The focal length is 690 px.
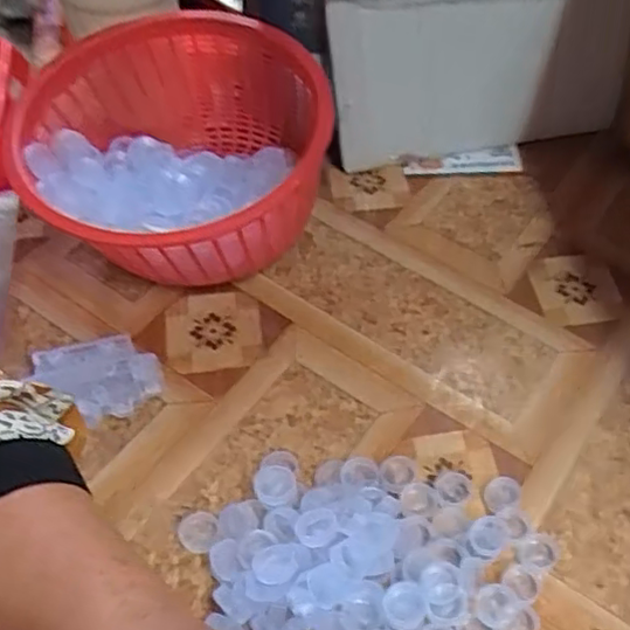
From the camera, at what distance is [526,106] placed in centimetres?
57.8

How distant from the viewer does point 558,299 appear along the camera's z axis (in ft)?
1.474

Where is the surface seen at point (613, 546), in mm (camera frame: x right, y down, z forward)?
(155, 119, 324)

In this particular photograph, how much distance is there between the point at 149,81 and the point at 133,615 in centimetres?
39.1

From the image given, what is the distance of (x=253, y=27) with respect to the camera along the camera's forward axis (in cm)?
49.3

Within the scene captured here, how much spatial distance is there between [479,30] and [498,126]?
110 millimetres

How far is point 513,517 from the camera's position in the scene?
1.113 feet

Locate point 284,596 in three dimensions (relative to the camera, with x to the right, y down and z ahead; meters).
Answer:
(-0.015, 0.130, 0.308)

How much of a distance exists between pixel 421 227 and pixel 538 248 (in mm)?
85

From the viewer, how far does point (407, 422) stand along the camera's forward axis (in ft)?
1.296

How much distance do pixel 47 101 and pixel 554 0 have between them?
337 millimetres

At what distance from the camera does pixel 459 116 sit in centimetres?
59.7

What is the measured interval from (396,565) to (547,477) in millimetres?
100

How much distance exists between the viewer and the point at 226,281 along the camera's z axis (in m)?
0.479

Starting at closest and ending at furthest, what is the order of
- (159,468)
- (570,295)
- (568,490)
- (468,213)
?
1. (568,490)
2. (159,468)
3. (570,295)
4. (468,213)

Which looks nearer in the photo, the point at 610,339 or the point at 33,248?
the point at 610,339

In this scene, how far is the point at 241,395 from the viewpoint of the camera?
0.420 metres

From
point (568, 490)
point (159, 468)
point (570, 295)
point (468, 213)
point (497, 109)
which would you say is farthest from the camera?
point (497, 109)

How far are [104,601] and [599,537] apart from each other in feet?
0.777

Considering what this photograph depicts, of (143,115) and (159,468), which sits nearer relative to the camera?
(159,468)

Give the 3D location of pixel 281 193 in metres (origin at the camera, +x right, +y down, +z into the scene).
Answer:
(-0.014, -0.063, 0.410)

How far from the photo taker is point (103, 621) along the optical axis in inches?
9.62

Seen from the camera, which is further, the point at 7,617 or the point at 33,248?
the point at 33,248
